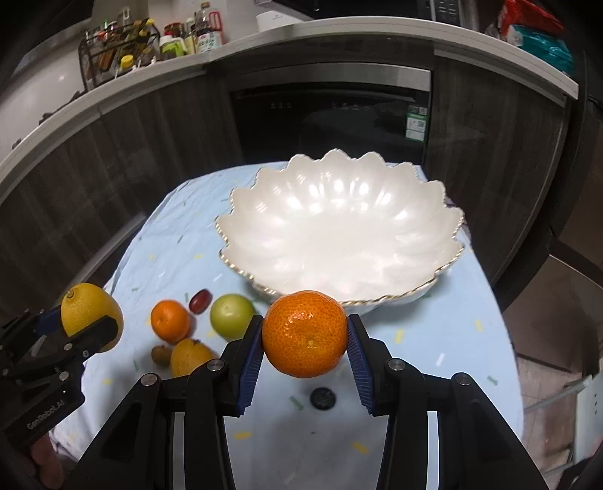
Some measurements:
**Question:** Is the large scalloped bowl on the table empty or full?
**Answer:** The bowl is empty.

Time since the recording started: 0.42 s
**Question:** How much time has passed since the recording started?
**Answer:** 0.42 s have passed since the recording started.

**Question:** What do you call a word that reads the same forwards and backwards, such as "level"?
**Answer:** A word that reads the same in both directions is called a palindrome.

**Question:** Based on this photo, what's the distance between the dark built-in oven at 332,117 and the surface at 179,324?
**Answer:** Roughly 54.8 cm.

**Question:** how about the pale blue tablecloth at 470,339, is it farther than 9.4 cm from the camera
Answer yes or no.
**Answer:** Yes.

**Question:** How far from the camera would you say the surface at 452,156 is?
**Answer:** 40.5 cm.

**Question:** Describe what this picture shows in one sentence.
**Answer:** A gripper holds an orange citrus fruit in front of a white scalloped bowl on a cloth-covered table in a kitchen, with more fruit nearby and a second gripper holding a yellow fruit at the left.

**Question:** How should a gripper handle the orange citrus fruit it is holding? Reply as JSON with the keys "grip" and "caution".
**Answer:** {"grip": "hold it gently from both sides", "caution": "avoid squeezing hard enough to bruise or split the peel"}

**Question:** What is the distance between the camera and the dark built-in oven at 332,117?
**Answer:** Its depth is about 49.7 cm.

